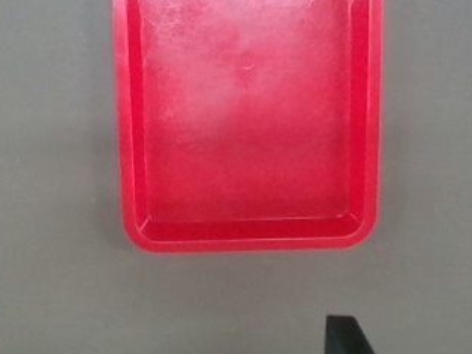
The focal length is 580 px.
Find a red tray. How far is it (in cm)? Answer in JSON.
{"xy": [249, 20], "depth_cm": 59.4}
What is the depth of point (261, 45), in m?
0.598
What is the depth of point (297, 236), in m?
0.604
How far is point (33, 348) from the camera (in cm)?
65.8
